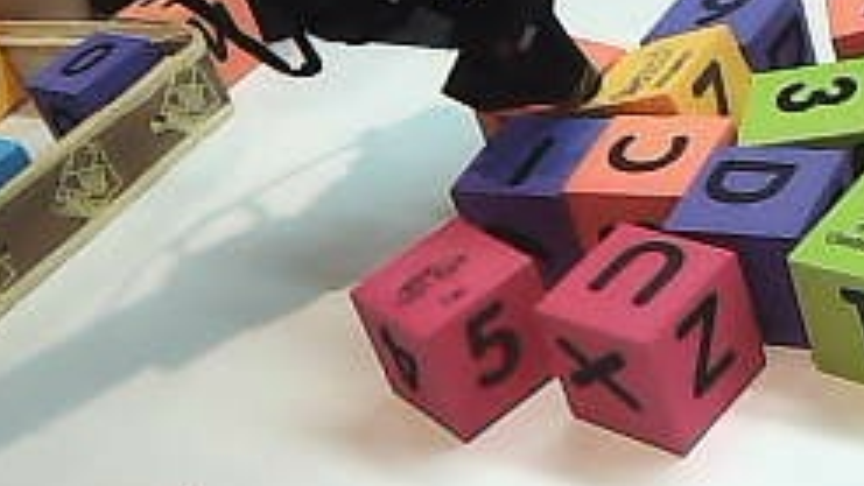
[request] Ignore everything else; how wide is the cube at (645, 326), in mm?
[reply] 80
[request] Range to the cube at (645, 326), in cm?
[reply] 50.7
